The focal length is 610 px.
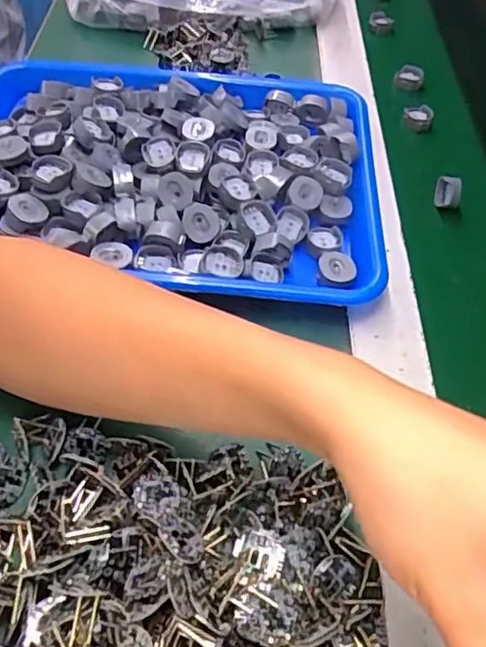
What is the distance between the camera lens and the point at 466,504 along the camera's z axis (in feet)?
0.667

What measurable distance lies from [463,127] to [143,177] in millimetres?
302

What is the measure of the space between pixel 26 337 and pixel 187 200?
0.595 ft

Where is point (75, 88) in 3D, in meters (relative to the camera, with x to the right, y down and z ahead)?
(-0.144, -0.203, 0.510)

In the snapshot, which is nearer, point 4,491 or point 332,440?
point 332,440

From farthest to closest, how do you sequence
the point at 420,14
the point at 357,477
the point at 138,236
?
the point at 420,14 > the point at 138,236 > the point at 357,477

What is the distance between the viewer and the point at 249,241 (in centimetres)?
44.0

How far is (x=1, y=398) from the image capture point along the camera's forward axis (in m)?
0.378

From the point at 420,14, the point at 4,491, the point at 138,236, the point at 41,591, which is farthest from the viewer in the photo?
the point at 420,14

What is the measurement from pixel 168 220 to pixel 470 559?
29.7 centimetres

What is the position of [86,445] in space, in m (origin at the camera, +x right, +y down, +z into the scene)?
(-0.087, 0.066, 0.351)

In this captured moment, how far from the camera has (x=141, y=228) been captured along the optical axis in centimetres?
43.1

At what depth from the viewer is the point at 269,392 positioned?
0.239 metres

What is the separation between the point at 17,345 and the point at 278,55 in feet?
1.541

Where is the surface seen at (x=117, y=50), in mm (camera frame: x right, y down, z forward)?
(-132, -285, 615)

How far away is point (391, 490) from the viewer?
212mm

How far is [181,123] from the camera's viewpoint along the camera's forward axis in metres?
0.472

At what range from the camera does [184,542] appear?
30.1cm

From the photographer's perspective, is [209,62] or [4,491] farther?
[209,62]

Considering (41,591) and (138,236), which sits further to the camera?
(138,236)

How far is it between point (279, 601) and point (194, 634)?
0.130ft

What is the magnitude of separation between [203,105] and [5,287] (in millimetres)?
269

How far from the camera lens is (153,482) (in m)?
0.323
